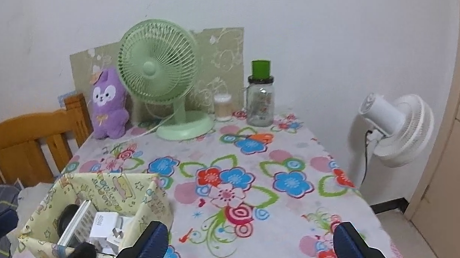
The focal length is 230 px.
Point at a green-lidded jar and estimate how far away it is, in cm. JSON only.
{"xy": [259, 93], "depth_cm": 61.3}
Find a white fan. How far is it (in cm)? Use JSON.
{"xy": [403, 123], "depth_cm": 66.3}
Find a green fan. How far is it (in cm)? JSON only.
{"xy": [158, 62], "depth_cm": 44.9}
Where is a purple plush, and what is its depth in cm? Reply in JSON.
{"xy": [110, 117], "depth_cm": 59.3}
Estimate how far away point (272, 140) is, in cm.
59.3
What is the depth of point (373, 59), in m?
0.732
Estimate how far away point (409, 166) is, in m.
1.076
